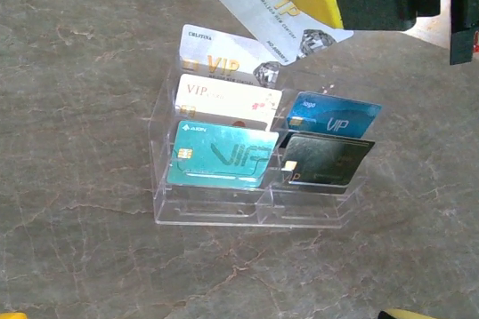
Prompt: Out of the white credit card at (211,100) and the VIP card at (323,159), which is closer in?
Response: the white credit card

Prompt: The white credit card at (211,100) width? Report lengths in cm.
Response: ~3.1 cm

